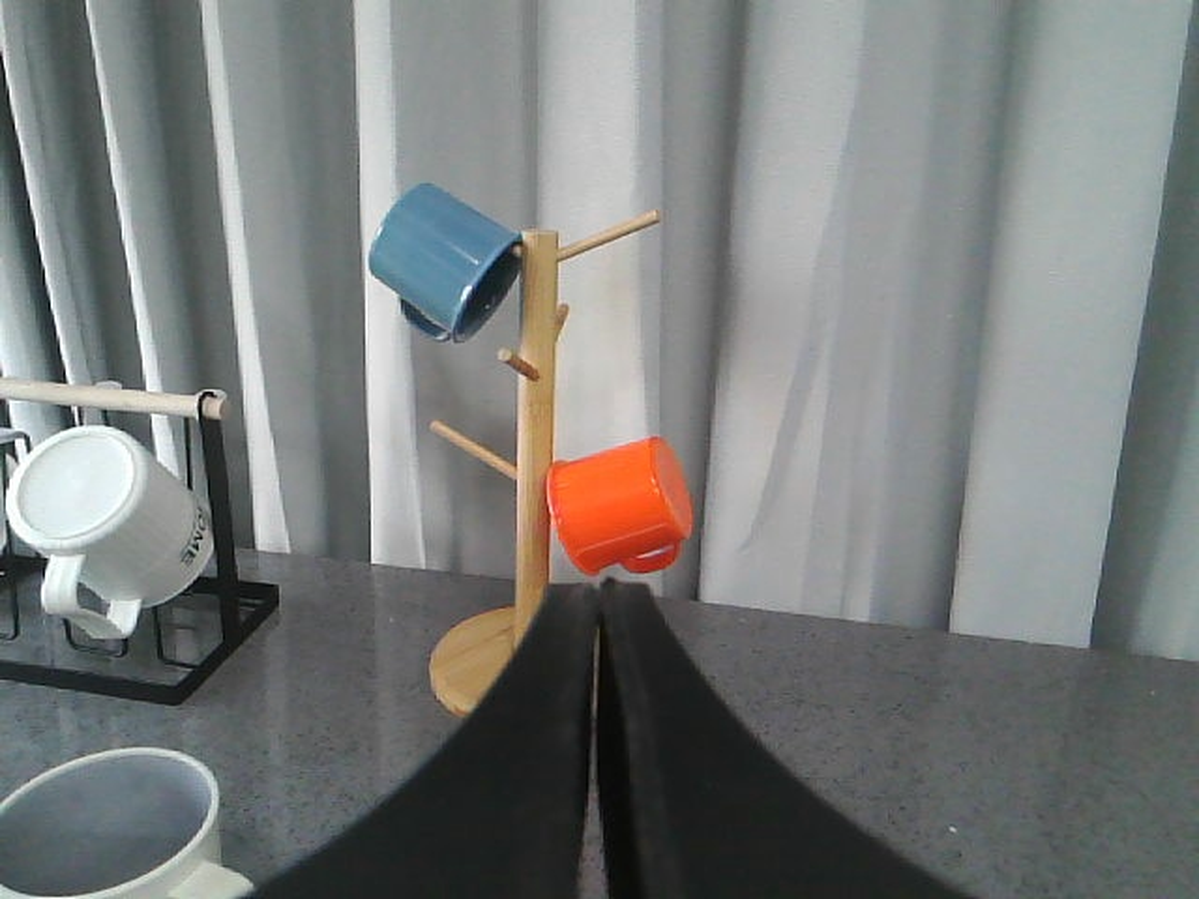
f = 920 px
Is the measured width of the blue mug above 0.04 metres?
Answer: Yep
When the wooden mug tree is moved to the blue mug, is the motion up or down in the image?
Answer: up
